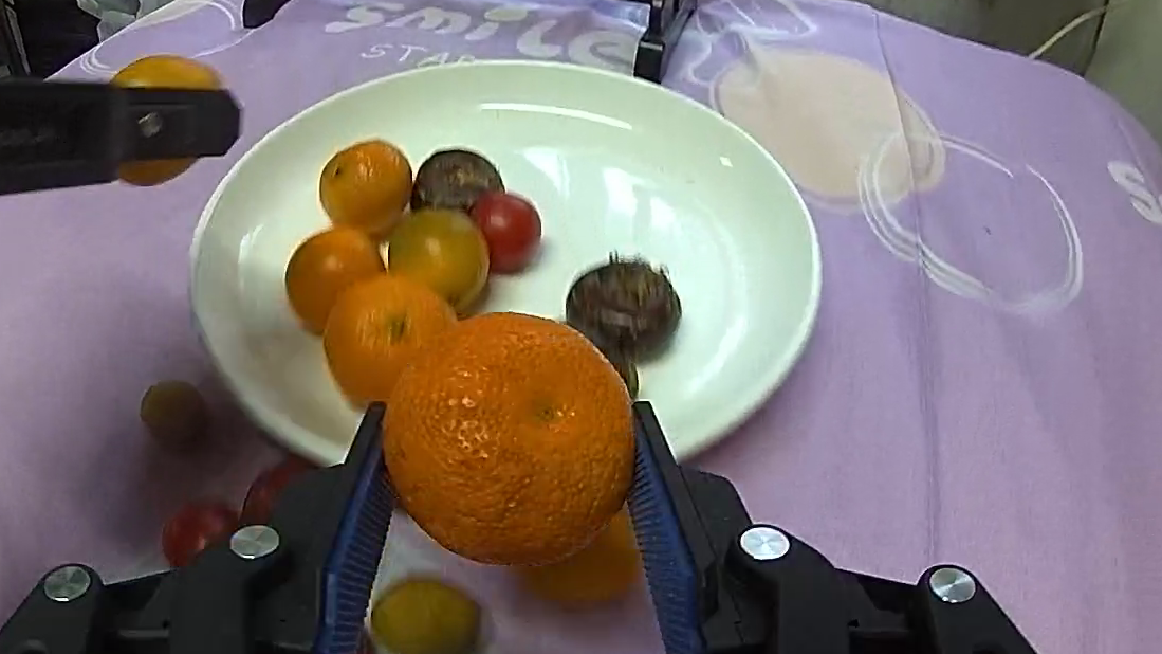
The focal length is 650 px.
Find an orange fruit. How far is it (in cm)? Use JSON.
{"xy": [511, 414], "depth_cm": 9.9}
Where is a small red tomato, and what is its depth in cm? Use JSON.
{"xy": [200, 524], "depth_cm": 16.8}
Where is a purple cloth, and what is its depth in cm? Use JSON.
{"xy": [1022, 391], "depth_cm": 21.0}
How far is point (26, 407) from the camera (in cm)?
21.9
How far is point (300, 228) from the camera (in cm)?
29.1
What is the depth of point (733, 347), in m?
0.232
